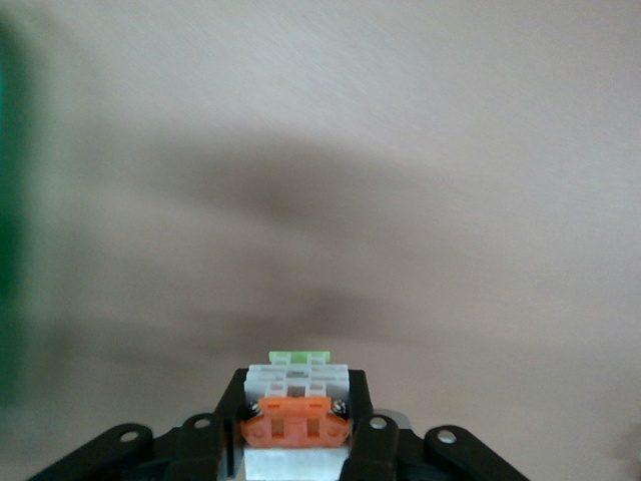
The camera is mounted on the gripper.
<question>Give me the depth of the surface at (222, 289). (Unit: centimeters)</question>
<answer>About 22.4 centimeters</answer>
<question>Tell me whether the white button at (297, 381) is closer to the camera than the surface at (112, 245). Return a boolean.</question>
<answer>True</answer>
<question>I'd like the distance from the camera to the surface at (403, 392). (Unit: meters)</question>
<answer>About 0.259 meters</answer>
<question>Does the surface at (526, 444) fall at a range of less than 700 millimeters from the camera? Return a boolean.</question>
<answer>True</answer>
